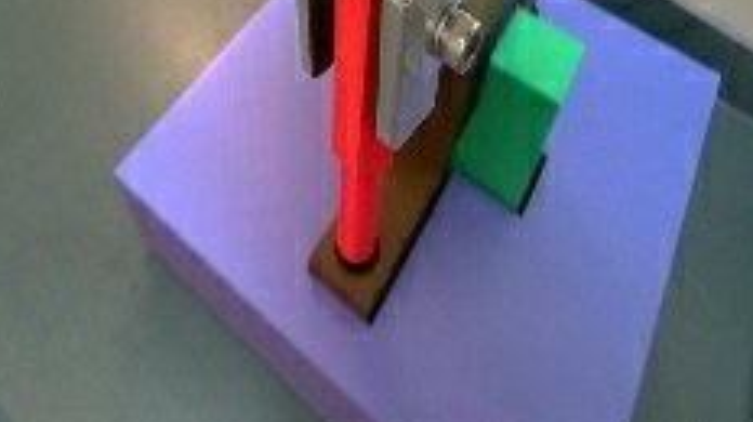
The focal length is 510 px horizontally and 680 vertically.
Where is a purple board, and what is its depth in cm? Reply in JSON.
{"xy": [494, 384], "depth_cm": 20.1}
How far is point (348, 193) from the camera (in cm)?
18.1
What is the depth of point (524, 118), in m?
0.21
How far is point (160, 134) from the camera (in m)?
0.25
